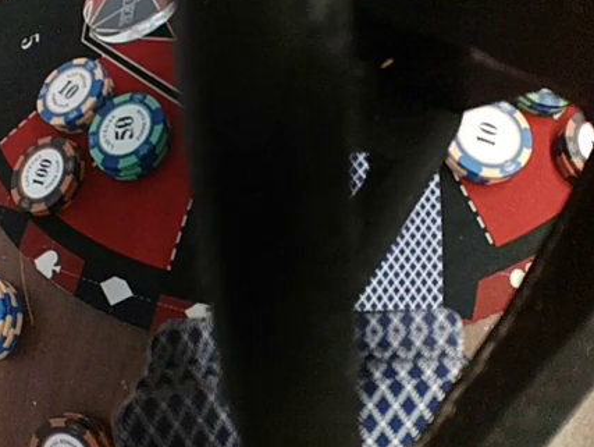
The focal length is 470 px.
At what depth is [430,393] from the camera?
0.227 feet

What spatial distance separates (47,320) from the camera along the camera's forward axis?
0.194 m

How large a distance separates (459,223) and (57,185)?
0.181 metres

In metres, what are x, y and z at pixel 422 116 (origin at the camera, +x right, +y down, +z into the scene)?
(0.030, -0.025, 0.106)

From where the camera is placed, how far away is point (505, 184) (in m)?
0.186

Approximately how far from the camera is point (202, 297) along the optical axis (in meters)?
0.187

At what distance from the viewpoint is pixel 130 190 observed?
0.677 feet

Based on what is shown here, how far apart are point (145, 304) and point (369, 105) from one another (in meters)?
0.131

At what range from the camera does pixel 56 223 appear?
8.12 inches

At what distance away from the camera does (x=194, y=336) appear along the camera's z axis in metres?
0.067

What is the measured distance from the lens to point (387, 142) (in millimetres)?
107

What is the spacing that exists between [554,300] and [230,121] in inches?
1.31

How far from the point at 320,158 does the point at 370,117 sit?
85 millimetres

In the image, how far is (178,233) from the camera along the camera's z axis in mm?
197

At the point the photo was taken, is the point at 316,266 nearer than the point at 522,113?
Yes

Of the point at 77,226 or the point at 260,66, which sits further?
the point at 77,226

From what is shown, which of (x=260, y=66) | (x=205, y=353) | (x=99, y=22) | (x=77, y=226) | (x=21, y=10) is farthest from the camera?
(x=21, y=10)

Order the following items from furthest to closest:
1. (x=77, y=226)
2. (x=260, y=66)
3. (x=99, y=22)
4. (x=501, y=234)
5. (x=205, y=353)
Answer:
(x=99, y=22) → (x=77, y=226) → (x=501, y=234) → (x=205, y=353) → (x=260, y=66)

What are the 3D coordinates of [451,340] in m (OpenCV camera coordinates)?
(0.026, 0.020, 0.074)

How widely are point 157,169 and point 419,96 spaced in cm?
14.1

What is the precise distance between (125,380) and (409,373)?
0.150 meters

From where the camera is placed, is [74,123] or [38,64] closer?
[74,123]

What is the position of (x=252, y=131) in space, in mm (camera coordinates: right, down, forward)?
(-2, -5, 25)
